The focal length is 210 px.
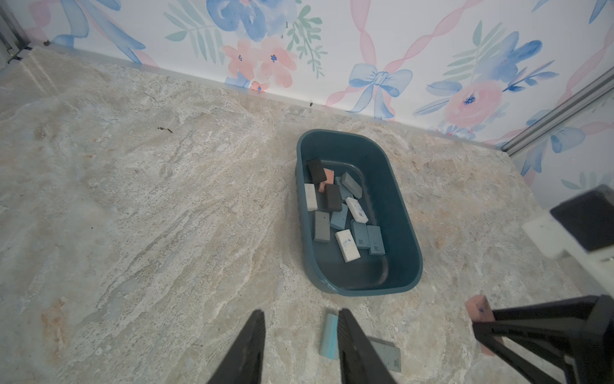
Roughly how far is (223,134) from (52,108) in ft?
0.796

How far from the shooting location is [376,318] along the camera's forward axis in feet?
0.995

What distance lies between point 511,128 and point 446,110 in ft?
0.798

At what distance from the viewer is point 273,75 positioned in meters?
0.467

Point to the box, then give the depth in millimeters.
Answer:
(365, 269), 328 millimeters

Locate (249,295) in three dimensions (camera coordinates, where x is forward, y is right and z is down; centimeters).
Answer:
(27.4, -6.8, 12.0)

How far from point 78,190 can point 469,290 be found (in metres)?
0.606

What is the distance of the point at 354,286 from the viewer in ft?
1.023

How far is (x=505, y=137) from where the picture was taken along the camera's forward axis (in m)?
0.650

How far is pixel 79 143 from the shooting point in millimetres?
307

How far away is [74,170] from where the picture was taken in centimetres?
28.9

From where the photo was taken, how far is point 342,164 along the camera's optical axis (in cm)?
41.8

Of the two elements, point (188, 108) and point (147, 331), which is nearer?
point (147, 331)

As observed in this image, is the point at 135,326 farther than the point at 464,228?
No

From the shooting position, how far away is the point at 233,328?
0.832 ft

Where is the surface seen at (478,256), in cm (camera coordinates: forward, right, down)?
(41.3, 33.8, 11.0)

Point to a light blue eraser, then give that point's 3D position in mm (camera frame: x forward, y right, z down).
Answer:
(330, 335), at (265, 34, 162)

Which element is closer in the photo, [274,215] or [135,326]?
[135,326]

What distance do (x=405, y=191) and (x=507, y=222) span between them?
0.260 meters
